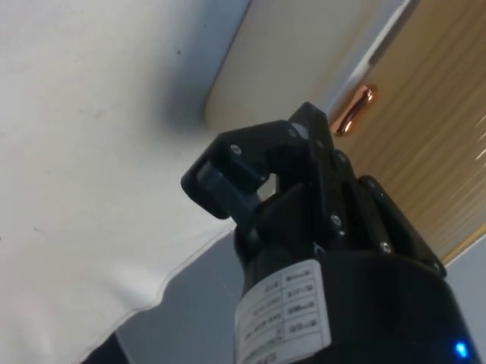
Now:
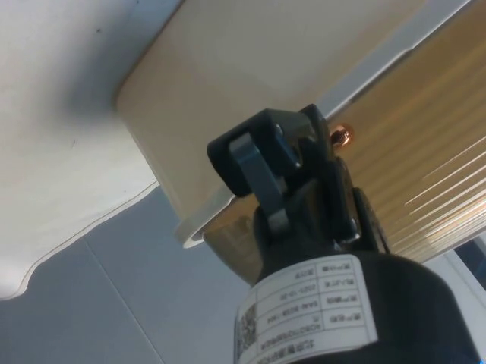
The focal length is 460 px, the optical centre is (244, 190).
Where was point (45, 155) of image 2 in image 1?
[156, 163]
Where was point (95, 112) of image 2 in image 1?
[189, 125]
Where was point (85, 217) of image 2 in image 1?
[201, 229]
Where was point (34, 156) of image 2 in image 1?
[148, 164]
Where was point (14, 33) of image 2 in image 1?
[116, 59]
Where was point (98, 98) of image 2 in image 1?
[189, 112]
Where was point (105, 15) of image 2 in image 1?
[181, 39]
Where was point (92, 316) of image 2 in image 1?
[233, 353]
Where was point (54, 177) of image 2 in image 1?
[167, 186]
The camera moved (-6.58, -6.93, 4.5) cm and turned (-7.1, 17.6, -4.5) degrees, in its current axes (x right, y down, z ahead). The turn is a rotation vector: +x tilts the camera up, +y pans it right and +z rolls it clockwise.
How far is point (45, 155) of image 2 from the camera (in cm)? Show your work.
Same point in image 1: (156, 163)
Lens distortion: small
With the camera's turn undone = (156, 163) rotated by (7.1, -17.6, 4.5) degrees = (-3, 84)
Shift in y = 84 - 155 = -71 px
Pixels from centre = 84 - 190 = -106 px
Depth = (focal length * move down - pixels from centre * move ahead) / shift = (460 * (-6.93) - (-106) * 4.5) / (-71) = (-3187.8 - (-477)) / (-71) = -2710.8 / (-71) = 38.2 cm
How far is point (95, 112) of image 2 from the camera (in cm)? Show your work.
Same point in image 1: (189, 125)
Lens distortion: small
With the camera's turn undone = (189, 125) rotated by (7.1, -17.6, 4.5) degrees = (40, 46)
Shift in y = 46 - 112 = -66 px
Pixels from centre = 46 - 190 = -144 px
Depth = (focal length * move down - pixels from centre * move ahead) / shift = (460 * (-6.93) - (-144) * 4.5) / (-66) = (-3187.8 - (-648)) / (-66) = -2539.8 / (-66) = 38.5 cm
